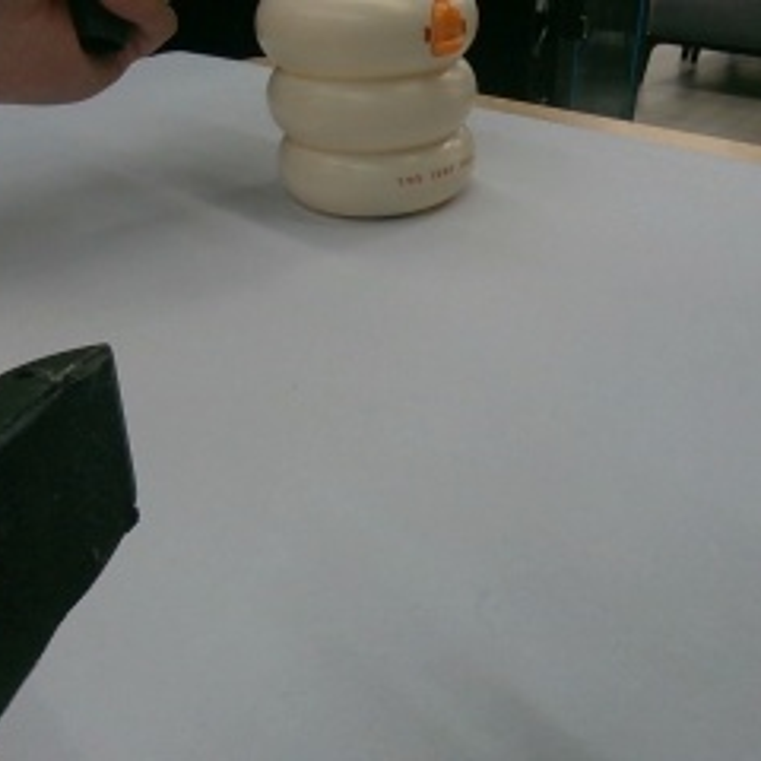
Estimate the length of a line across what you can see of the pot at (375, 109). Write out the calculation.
Physical span ≈ 9.5 cm
Edge pixels: (271, 109), (470, 109)
Apparent span = 470 - 271 = 199 px
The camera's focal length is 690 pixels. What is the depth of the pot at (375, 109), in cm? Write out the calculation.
Distance from the camera = focal length * physical span / apparent span = 690 * 9.5 / 199 = 32.9 cm
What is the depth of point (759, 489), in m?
0.19
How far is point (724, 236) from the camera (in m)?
0.32
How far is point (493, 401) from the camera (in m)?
0.22
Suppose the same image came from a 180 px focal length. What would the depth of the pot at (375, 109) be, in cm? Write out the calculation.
Distance from the camera = focal length * physical span / apparent span = 180 * 9.5 / 199 = 8.6 cm
